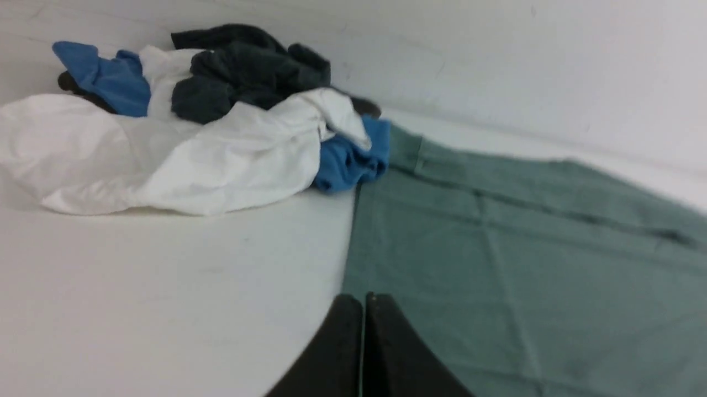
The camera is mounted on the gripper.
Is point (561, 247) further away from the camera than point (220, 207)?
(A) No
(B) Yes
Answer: B
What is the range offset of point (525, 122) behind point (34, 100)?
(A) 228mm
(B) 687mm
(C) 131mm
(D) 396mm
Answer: D
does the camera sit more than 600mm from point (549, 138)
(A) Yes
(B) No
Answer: A
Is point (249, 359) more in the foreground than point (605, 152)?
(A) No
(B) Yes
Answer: B
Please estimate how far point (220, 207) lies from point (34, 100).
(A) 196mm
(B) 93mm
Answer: A
